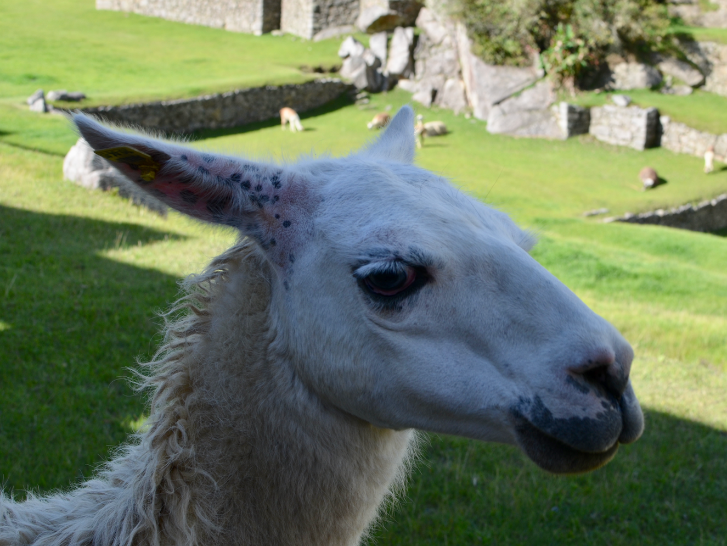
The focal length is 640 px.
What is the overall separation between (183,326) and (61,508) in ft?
2.35

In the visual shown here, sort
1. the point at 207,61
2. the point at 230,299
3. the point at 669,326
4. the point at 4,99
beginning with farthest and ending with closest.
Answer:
1. the point at 207,61
2. the point at 4,99
3. the point at 669,326
4. the point at 230,299

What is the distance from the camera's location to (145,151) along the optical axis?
1.74 meters

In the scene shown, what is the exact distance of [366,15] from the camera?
105ft

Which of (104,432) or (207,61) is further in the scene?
(207,61)

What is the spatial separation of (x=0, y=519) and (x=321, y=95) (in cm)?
2625

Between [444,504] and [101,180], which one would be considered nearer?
[444,504]

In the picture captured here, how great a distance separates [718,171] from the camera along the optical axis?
22726mm

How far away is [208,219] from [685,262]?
47.9 ft

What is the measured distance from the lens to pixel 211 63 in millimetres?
28420

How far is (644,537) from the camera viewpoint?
3740mm

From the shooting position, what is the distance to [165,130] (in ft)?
69.3

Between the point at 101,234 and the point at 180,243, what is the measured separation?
3.43 ft

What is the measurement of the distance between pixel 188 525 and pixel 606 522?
2951mm

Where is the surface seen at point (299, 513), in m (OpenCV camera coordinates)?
(-0.19, 0.72, 1.93)

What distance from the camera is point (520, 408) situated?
1.61 metres

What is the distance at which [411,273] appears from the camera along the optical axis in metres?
1.73

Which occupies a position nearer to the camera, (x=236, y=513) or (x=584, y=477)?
(x=236, y=513)

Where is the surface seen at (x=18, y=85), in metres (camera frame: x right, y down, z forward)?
(-11.29, -6.14, 21.25)

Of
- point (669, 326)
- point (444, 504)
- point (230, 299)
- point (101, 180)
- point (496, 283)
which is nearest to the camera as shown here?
point (496, 283)

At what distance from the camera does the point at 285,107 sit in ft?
82.8

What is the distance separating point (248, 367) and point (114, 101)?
20.1m

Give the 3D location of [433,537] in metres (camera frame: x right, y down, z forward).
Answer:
(0.40, 1.51, 3.66)
